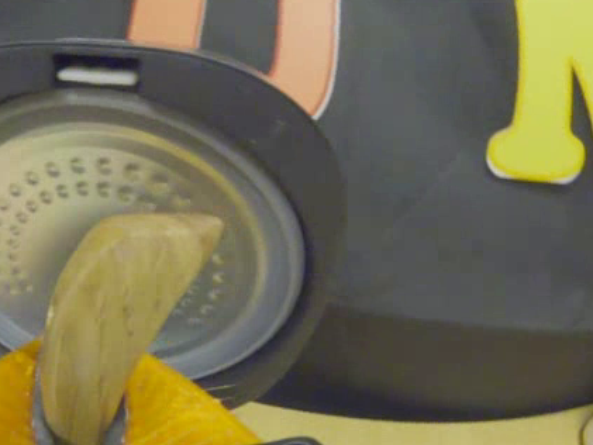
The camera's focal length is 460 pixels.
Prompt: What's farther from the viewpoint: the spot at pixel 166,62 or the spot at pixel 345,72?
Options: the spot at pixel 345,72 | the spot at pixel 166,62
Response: the spot at pixel 345,72

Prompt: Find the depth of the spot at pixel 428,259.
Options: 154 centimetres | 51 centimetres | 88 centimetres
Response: 51 centimetres

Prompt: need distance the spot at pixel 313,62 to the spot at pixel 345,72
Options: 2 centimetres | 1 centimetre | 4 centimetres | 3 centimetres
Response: 4 centimetres

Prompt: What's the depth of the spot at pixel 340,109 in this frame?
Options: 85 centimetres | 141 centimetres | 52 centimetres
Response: 52 centimetres

